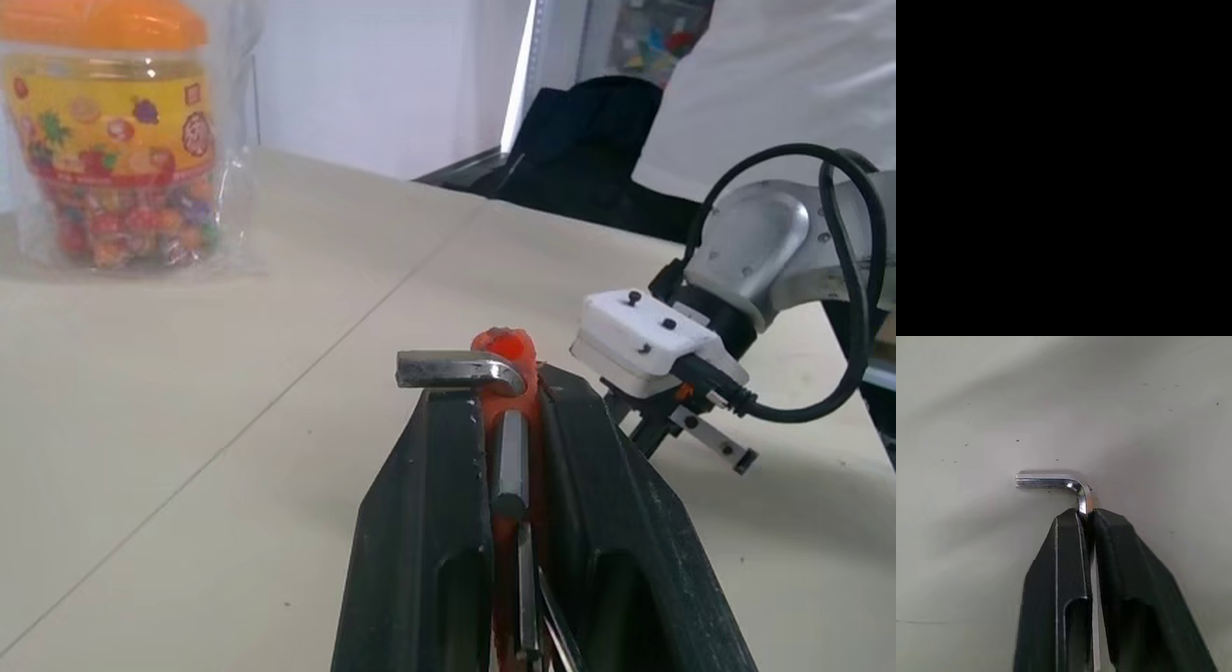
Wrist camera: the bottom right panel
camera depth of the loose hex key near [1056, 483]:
10 cm
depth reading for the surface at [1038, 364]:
11 cm
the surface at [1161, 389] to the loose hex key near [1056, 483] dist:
5 cm
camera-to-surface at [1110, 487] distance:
10 cm
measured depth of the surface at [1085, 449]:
10 cm
